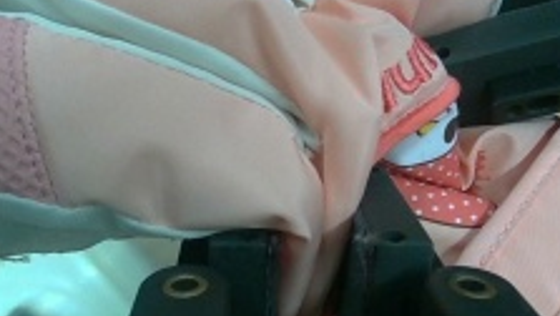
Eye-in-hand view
For this image, determine the depth of the surface at x=219, y=149. (in centimetres) Format: JSON

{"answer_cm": 7.0}

What's the camera depth reading for the surface at x=418, y=264 (centimetres)? Format: JSON

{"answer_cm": 7.1}

Distance of the surface at x=234, y=136 from the lens (centimetres)? Format: JSON

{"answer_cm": 7.0}

Is the surface at x=521, y=131 in excess of 4.6 cm from the lens? Format: JSON

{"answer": true}

